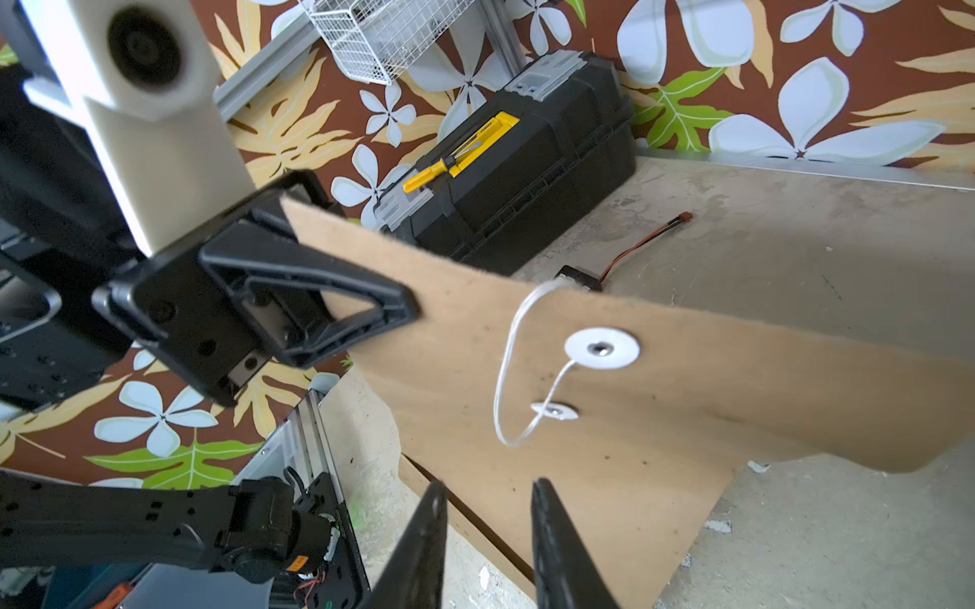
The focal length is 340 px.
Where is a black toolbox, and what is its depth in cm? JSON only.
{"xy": [489, 216], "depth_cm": 50.0}
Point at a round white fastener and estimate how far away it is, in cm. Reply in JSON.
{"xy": [600, 347], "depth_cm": 11.7}
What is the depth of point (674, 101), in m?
0.525
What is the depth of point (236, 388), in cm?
15.9
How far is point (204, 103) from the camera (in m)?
0.131
